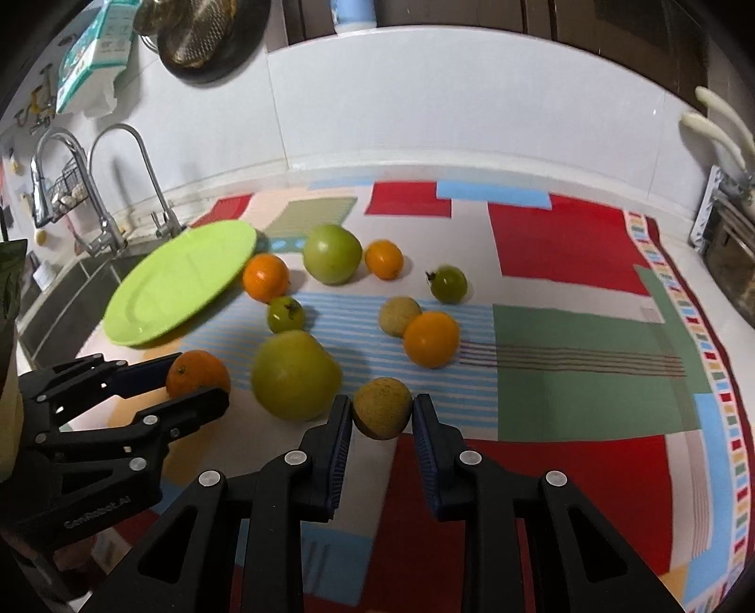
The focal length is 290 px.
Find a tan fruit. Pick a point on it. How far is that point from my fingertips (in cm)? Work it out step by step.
Where the fingertips would meet: at (384, 404), depth ≈ 12.9 cm
Tan fruit: at (397, 313), depth ≈ 18.8 cm
Ahead = object depth - fingertip depth = 18.8 - 12.9 = 5.9 cm
Right of the fingertips ≈ 0.9 cm
Down from the fingertips ≈ -4.3 cm
Straight-line distance = √(ahead² + right² + down²) = √(5.9² + 0.9² + (-4.3)²) = 7.4 cm
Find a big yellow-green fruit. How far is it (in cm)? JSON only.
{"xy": [295, 375], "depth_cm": 13.8}
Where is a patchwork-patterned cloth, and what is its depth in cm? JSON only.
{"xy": [591, 365], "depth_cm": 16.7}
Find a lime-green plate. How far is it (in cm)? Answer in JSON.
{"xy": [177, 279], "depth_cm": 28.5}
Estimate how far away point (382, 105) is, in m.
0.314
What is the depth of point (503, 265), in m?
0.250
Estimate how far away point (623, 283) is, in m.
0.221
